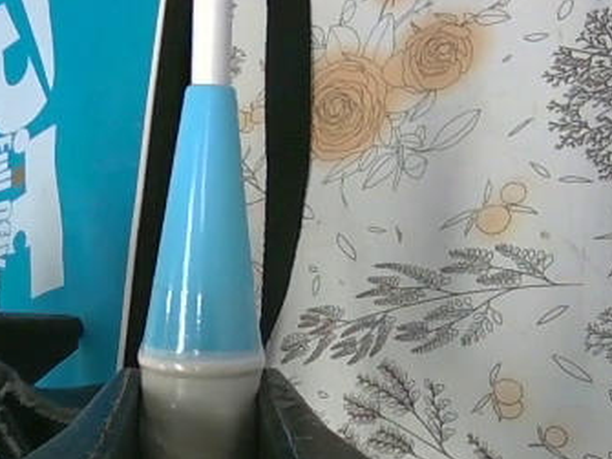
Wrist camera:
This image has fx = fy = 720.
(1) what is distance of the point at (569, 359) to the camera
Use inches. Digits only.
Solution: 9.7
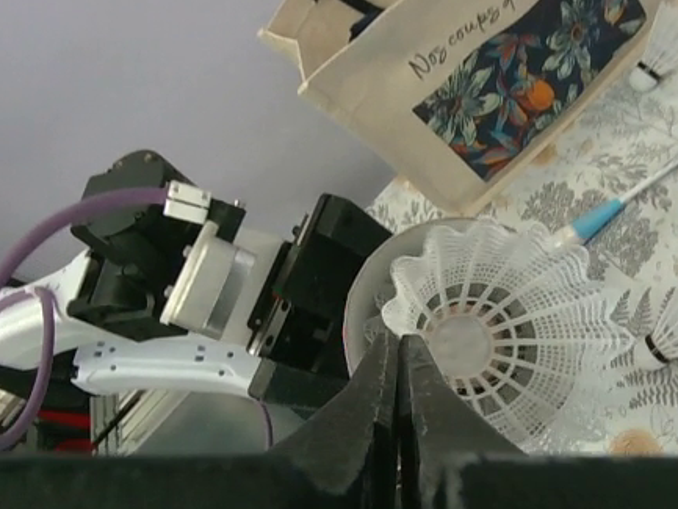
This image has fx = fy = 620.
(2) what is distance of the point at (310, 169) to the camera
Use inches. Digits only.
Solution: 32.8
